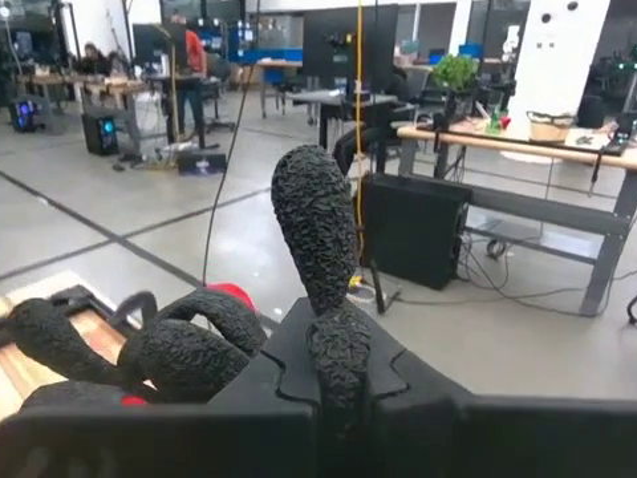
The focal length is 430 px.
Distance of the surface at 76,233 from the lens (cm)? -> Roughly 312.9cm
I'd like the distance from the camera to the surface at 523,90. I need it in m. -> Roughly 4.747m
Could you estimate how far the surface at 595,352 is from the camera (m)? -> Roughly 2.135m
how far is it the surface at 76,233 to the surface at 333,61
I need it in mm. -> Roughly 2265mm
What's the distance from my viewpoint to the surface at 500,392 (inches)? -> Roughly 73.1in
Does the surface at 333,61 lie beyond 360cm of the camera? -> No
